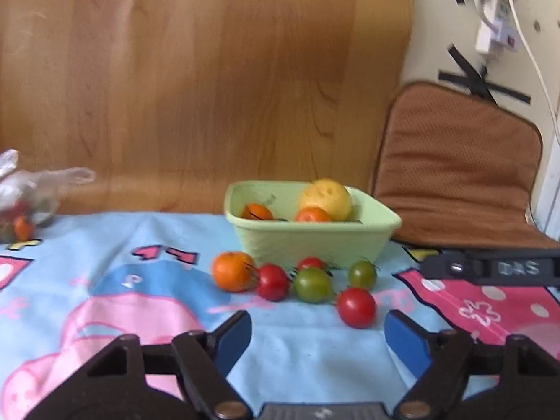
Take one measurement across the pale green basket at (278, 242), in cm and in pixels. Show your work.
Actual size ≈ 15.5 cm
Edges: (231, 223), (397, 228)
Size in pixels = √((397 − 231)² + (228 − 223)²) = 166 px
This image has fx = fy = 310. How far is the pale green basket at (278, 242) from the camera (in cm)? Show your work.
Distance = focal length × actual size ÷ size in pixels = 310 × 15.5 ÷ 166 = 28.9 cm
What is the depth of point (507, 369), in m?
0.07
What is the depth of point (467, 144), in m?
0.47
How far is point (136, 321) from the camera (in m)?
0.20
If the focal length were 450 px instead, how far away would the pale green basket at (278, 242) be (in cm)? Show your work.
Distance = focal length × actual size ÷ size in pixels = 450 × 15.5 ÷ 166 = 42.0 cm
